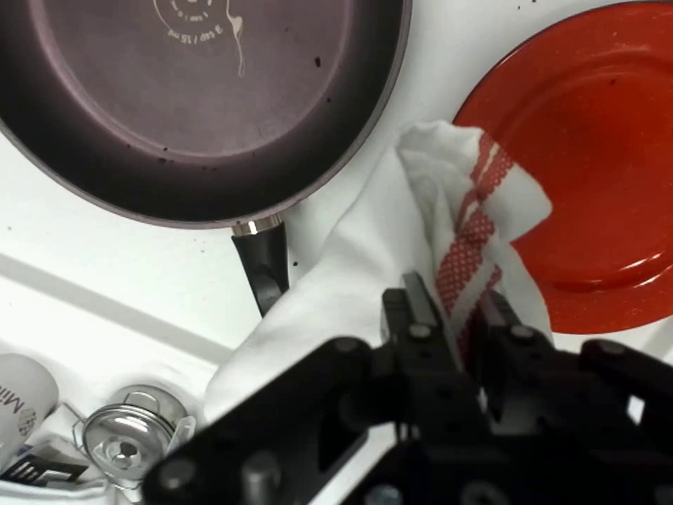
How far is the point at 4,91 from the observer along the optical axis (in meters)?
0.373

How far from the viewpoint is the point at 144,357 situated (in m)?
0.513

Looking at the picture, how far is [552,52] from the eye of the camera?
1.159 ft

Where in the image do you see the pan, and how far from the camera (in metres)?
[196,105], 0.405 metres

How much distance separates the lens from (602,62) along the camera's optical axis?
35.9 centimetres

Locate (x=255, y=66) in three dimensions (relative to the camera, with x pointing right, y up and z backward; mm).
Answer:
(-61, 140, -389)

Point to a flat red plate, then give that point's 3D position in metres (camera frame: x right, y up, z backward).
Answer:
(624, 161), at (0.222, 0.070, -0.394)

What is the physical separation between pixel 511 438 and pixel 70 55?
16.73 inches

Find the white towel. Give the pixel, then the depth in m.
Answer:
[349,269], 0.167 m

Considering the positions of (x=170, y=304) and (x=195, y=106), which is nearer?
(x=195, y=106)

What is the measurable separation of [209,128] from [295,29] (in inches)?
4.00

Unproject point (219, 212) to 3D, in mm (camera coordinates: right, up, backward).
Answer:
(-88, 31, -391)

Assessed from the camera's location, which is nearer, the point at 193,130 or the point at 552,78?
the point at 552,78

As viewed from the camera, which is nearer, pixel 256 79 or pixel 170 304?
pixel 256 79

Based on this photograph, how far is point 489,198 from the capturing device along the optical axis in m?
0.163

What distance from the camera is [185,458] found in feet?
0.280

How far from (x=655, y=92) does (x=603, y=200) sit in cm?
8.6

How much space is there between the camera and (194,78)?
0.397m

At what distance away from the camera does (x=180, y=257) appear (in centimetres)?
46.4

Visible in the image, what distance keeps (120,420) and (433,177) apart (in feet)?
1.471
